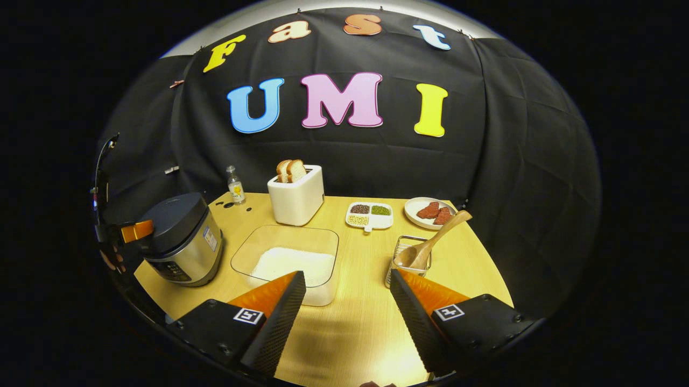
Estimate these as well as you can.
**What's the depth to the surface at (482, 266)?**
About 328mm.

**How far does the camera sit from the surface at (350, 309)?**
Close to 276mm.

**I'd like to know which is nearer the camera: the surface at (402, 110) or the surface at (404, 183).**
Pretty sure it's the surface at (402, 110).

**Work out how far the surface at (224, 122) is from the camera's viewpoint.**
That's 639mm.

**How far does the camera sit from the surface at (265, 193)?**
795mm from the camera.

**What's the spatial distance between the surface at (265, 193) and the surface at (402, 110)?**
About 794mm apart.

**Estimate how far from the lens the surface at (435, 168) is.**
The camera is 779mm from the surface at (435, 168).

